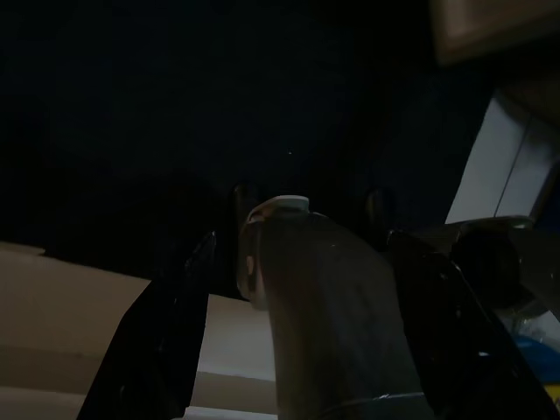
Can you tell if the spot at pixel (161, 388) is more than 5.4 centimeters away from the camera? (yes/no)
yes
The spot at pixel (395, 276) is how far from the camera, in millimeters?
It's about 105 millimeters away.
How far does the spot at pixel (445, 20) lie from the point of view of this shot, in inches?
I'd say 24.5 inches.
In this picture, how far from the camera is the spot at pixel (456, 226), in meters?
It's about 0.445 meters away.
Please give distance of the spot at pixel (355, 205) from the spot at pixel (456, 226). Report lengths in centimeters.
They're about 24.8 centimeters apart.
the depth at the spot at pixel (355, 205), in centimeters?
I'd say 67.9 centimeters.
